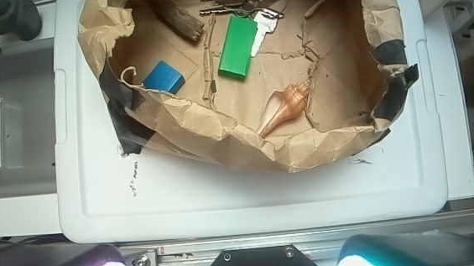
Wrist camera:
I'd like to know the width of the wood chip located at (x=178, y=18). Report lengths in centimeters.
2.5 centimeters
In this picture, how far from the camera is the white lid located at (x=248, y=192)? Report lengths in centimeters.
28.7 centimeters
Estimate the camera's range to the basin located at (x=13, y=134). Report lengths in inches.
11.8 inches
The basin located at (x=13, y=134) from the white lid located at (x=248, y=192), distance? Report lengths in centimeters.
27.4 centimeters
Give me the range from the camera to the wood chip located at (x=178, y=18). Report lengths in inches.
11.4 inches
